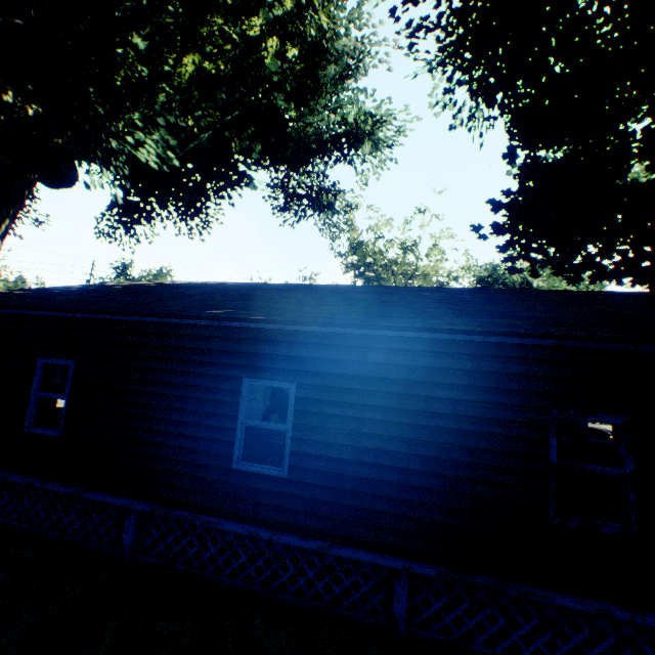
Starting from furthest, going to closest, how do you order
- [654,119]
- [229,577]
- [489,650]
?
1. [654,119]
2. [229,577]
3. [489,650]

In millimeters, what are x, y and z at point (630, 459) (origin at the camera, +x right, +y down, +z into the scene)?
(4206, 1823, 4539)

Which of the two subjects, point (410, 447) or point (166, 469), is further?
point (166, 469)

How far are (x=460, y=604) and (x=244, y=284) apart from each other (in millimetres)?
10232

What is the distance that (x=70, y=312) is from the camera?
5660 mm

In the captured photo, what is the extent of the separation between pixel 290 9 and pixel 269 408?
15242 millimetres

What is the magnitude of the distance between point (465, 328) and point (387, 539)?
3.54 m

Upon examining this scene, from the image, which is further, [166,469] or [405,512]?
[166,469]

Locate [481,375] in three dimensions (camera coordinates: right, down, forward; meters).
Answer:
(2.42, 0.75, 5.15)

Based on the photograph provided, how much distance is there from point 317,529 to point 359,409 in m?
2.06

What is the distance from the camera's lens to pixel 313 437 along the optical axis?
561 centimetres

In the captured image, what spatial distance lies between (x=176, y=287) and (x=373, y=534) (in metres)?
8.65

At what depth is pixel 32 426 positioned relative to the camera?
7125mm

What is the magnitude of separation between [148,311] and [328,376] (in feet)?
10.3

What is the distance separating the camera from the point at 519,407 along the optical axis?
16.3ft

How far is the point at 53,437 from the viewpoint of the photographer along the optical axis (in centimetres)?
687

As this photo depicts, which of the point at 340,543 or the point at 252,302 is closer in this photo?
the point at 340,543

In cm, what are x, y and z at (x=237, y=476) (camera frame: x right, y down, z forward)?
(-159, 265, 582)

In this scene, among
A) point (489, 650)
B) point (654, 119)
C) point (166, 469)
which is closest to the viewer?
point (489, 650)

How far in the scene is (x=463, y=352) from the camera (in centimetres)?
526

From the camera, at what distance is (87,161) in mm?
11867

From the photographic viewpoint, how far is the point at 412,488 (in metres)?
5.14

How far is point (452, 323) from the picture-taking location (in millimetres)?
4398
